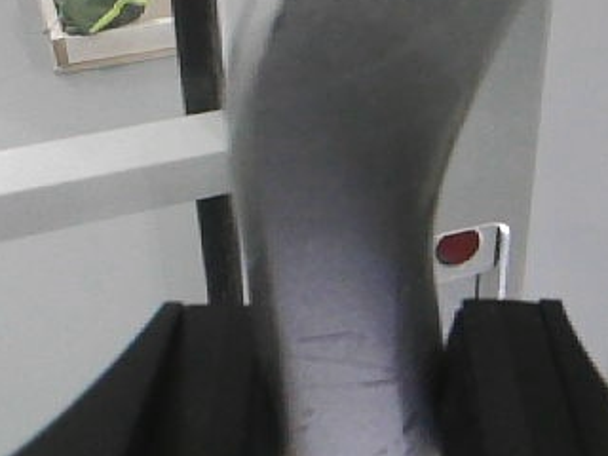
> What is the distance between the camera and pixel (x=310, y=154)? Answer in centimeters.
roughly 9.0 cm
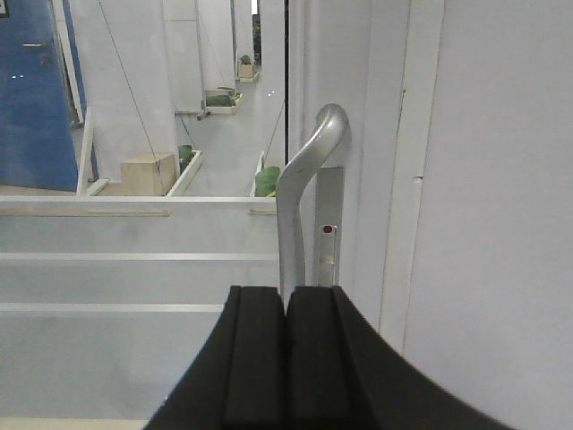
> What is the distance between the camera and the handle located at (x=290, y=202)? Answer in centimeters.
roughly 37.4 cm
